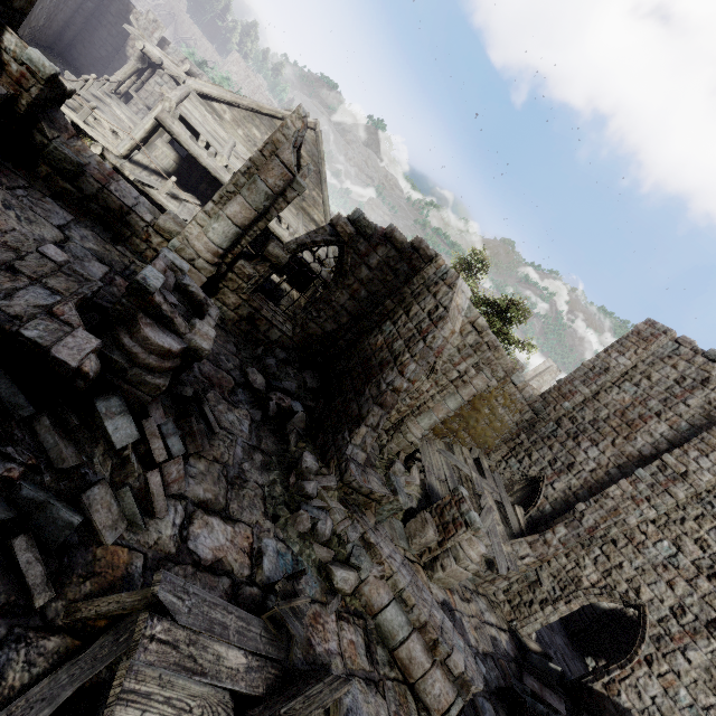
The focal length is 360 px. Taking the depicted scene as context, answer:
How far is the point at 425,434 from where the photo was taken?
50.3 ft

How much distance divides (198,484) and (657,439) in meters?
15.6

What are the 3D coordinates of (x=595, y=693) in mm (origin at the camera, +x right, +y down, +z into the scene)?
(7066, 9959, 10641)

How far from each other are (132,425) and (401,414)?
10.7 meters

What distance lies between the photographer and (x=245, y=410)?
8.48 metres

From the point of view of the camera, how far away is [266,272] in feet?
33.6

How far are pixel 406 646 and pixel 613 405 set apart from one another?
13.2 meters

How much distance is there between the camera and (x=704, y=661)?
31.9 feet

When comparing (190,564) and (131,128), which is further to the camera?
(131,128)

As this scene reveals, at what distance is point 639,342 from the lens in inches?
608

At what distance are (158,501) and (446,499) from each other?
8544mm

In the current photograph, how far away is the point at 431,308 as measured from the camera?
1002 cm

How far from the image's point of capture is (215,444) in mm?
6898

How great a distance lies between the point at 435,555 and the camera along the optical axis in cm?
1041

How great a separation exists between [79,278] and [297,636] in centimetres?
557

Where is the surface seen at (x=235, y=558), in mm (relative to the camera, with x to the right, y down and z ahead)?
(-1915, 3140, 5598)

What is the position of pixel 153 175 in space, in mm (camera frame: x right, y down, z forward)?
(-7949, -7121, 13938)

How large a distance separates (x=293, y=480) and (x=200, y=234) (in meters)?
6.37

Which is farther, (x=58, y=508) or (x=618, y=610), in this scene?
(x=618, y=610)

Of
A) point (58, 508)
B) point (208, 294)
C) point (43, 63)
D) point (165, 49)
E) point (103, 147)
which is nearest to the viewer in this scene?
point (58, 508)

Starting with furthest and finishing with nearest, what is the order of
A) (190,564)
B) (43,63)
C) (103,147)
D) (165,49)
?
(165,49), (103,147), (43,63), (190,564)

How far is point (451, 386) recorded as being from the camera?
1384 cm

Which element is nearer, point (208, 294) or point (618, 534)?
point (208, 294)
